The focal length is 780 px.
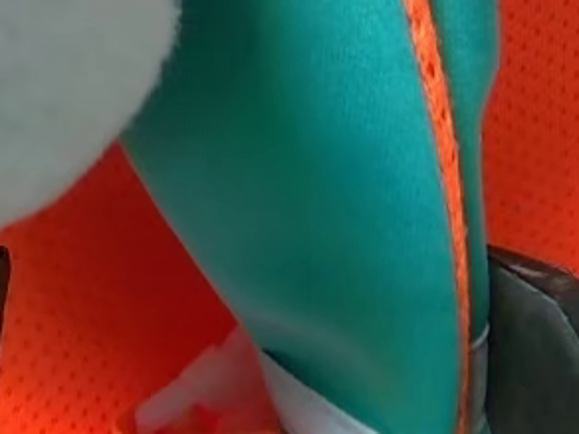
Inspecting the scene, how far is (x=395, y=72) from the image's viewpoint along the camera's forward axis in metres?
0.092

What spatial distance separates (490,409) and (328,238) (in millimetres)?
37

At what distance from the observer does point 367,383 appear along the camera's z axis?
0.383ft

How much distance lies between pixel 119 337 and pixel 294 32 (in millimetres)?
88

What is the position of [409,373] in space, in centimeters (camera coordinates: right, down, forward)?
(1.6, 2.2, 11.2)

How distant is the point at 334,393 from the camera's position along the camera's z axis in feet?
0.404

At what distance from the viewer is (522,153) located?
0.159m

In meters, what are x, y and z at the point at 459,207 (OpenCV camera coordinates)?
(0.021, -0.001, 0.101)

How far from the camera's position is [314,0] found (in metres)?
0.088

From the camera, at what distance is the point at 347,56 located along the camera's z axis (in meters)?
0.091

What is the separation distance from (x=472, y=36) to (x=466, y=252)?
0.028 meters

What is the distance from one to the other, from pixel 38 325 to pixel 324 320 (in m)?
0.065

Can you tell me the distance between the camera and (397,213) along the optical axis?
0.100 metres

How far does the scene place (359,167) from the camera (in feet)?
0.320

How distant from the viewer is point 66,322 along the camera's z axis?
15.1cm

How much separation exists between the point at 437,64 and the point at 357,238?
2.4 cm

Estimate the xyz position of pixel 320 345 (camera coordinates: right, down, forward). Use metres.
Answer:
(0.004, 0.019, 0.118)
